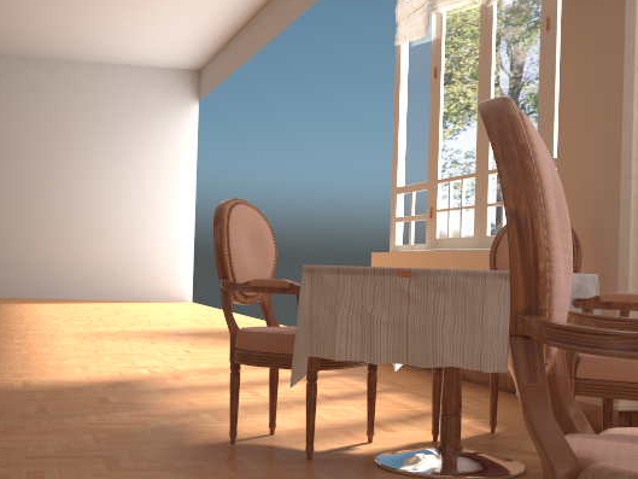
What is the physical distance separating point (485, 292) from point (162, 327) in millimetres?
8017

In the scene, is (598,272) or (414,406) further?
(414,406)

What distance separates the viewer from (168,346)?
27.8ft

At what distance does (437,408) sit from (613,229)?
1.04 metres

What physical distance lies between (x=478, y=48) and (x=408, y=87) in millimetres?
1278

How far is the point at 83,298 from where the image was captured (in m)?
17.8

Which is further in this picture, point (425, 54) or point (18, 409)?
point (425, 54)

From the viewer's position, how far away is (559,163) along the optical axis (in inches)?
191

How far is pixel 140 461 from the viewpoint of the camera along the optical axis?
3.57m

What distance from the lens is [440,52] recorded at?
7.60 meters

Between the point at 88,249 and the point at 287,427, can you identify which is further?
the point at 88,249

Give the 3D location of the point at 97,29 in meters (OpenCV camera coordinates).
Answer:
(-3.21, -3.03, 15.40)

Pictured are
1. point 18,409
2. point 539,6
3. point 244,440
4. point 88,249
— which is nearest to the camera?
point 244,440

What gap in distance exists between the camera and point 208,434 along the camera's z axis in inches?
164

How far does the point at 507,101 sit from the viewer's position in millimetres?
1503

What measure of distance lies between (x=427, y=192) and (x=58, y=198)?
36.9 feet

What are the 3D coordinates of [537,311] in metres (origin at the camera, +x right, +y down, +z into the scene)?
(0.29, 0.10, 1.41)

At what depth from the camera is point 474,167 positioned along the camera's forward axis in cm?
699

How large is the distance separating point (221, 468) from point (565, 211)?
2.13 metres

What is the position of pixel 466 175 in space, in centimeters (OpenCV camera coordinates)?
(97, -42, 709)

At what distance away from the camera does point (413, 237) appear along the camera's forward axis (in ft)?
26.3

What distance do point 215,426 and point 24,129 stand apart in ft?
46.5

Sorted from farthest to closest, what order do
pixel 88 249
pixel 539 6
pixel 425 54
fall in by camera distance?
pixel 88 249 → pixel 425 54 → pixel 539 6
